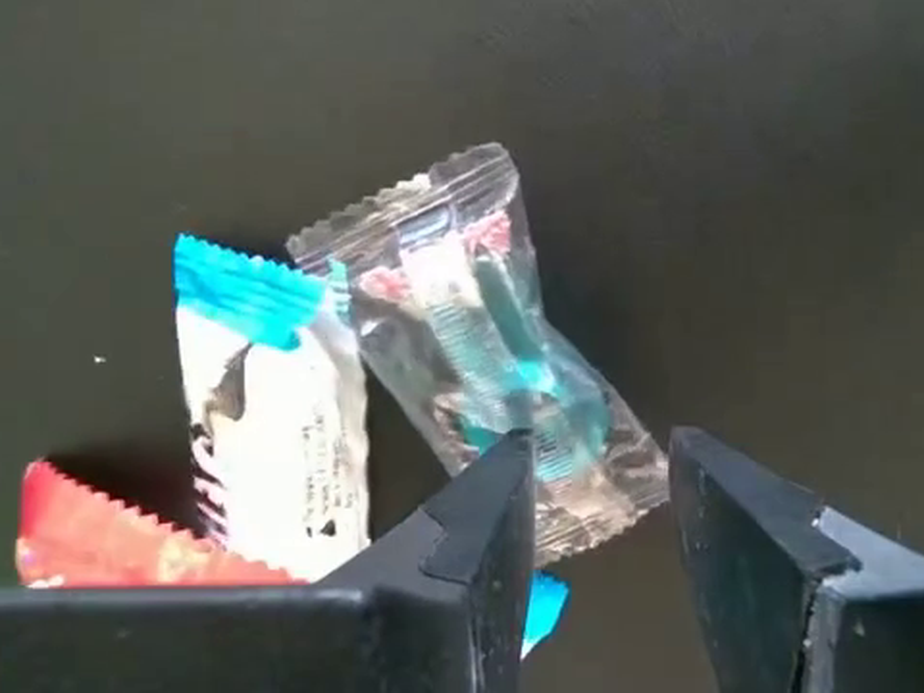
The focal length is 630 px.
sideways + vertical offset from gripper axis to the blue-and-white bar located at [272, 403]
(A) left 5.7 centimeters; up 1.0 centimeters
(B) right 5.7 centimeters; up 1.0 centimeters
A
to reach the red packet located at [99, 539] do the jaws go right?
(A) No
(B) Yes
A
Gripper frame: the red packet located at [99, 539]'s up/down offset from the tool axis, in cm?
down 1.6 centimeters
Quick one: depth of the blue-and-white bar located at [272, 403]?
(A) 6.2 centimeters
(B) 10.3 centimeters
B
